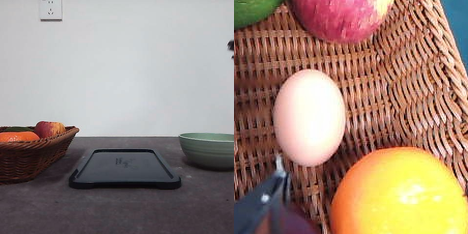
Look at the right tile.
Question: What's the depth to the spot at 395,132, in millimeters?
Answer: 336 millimeters

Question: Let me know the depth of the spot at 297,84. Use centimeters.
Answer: 29.0 centimeters

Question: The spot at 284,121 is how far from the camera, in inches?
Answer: 11.1 inches

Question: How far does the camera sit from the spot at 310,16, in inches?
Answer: 12.2 inches

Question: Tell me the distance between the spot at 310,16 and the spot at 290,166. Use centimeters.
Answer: 9.8 centimeters

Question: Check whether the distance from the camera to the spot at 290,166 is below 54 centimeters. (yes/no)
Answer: Yes

